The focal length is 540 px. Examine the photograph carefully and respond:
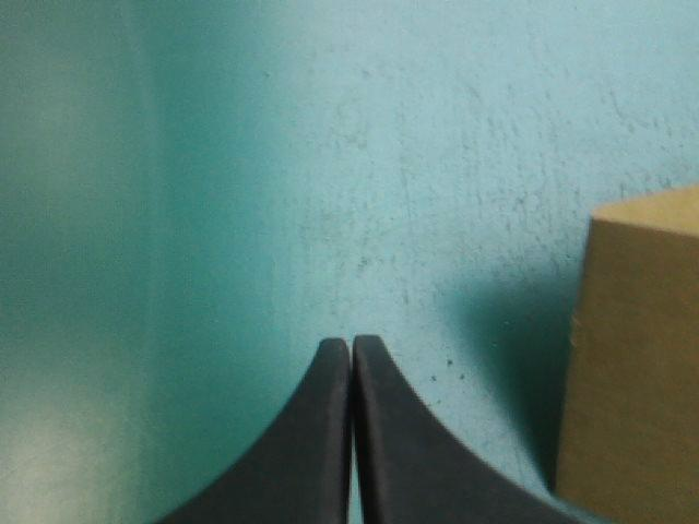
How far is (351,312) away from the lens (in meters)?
0.308

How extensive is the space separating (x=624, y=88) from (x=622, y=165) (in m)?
0.057

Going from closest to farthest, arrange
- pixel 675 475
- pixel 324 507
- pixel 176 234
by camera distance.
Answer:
pixel 324 507 < pixel 675 475 < pixel 176 234

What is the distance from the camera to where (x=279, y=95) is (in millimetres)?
339

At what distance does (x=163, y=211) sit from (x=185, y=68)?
0.307 feet

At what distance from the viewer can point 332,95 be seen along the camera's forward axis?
0.343 m

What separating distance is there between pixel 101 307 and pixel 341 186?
0.150 meters

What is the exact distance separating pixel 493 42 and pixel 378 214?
14.8 centimetres

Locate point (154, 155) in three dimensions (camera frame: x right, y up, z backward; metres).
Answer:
(-0.112, 0.047, -0.320)

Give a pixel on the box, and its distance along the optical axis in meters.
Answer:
(634,370), 0.219 meters

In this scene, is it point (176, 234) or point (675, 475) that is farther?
point (176, 234)

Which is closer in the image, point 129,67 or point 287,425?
point 287,425

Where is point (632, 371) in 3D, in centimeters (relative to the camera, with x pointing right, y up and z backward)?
(11.6, -5.5, -21.9)

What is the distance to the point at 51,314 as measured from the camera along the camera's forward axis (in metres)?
0.290

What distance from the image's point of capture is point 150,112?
32.7cm

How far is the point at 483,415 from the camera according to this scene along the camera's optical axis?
303mm

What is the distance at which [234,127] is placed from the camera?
330mm

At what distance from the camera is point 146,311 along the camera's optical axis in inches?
11.63
